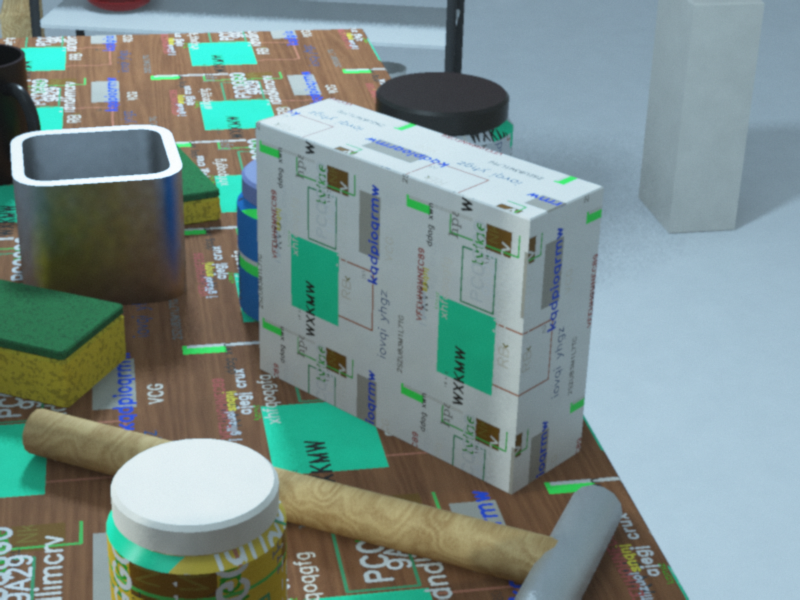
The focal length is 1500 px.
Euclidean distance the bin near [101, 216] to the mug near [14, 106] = 0.239 m
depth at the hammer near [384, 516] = 0.735 m
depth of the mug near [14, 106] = 1.146 m
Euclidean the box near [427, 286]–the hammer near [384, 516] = 0.126 m
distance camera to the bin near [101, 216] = 0.952 m
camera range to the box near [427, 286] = 0.787 m
